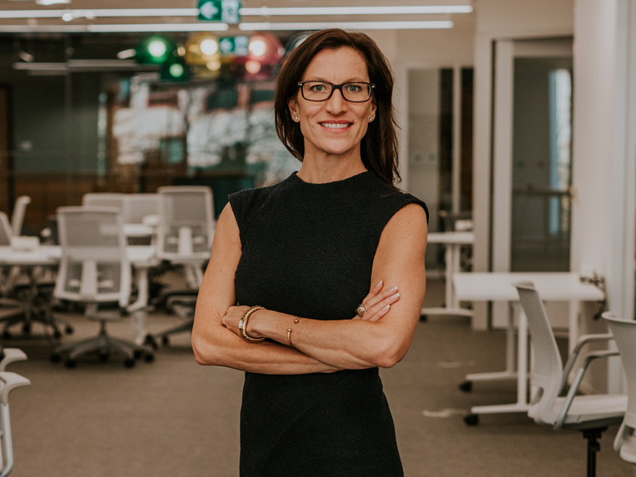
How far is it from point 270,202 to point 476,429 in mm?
3370

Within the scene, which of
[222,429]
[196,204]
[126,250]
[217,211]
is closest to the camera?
[222,429]

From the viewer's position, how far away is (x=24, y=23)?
1224 cm

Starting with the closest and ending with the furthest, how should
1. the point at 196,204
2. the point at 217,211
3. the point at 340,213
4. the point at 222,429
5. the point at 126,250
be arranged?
the point at 340,213
the point at 222,429
the point at 126,250
the point at 196,204
the point at 217,211

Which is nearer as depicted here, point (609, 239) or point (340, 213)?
point (340, 213)

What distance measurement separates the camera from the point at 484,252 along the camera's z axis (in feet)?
25.3

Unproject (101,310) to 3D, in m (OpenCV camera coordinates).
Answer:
(-1.61, 0.53, 6.14)

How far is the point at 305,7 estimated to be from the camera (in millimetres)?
10943

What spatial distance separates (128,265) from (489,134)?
3.56 m

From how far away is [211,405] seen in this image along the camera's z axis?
5.11 metres

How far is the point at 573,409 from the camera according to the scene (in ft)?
10.5

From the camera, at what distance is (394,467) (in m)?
1.50

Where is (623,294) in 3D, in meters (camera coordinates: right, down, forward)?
(1.77, 0.32, 4.76)

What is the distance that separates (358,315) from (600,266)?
3.86 meters

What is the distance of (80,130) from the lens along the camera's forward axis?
12789 mm

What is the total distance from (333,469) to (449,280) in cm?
693

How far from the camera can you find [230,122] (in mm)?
12629

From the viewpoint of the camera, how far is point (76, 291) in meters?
6.03

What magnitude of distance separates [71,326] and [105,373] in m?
1.78

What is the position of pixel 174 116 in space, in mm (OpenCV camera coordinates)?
(-2209, -1883, 12690)

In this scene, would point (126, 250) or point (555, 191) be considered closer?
point (126, 250)

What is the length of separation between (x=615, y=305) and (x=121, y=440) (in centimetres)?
287

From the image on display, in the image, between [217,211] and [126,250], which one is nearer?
[126,250]
